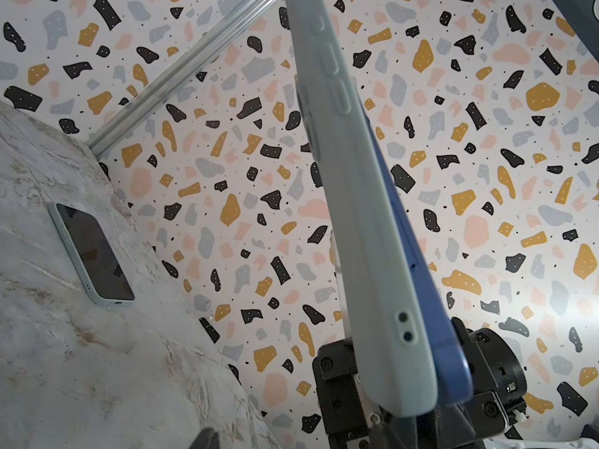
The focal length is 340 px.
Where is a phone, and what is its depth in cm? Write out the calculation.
Position in the image: (78, 226)
Opposite edges: (69, 206), (116, 304)
Span in the image = √((116 − 69)² + (304 − 206)²) = 109 px
Real span ≈ 15.0 cm
Distance from the camera = focal length × real span ÷ span in the image = 340 × 15.0 ÷ 109 = 46.8 cm
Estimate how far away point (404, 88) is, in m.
0.702
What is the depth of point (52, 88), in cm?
57.7
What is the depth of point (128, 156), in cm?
73.4
